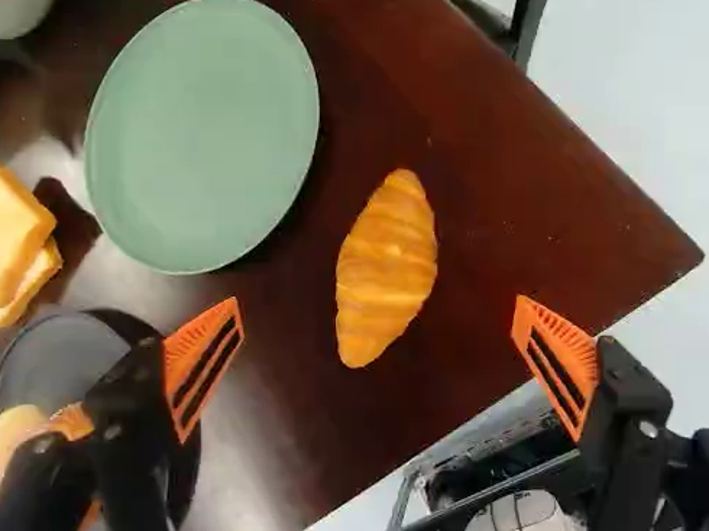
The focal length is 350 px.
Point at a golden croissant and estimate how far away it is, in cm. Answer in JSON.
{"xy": [387, 268], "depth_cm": 22.2}
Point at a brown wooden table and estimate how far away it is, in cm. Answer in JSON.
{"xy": [536, 200], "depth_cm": 24.2}
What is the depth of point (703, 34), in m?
0.859
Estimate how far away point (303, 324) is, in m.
0.281
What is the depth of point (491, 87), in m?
0.257
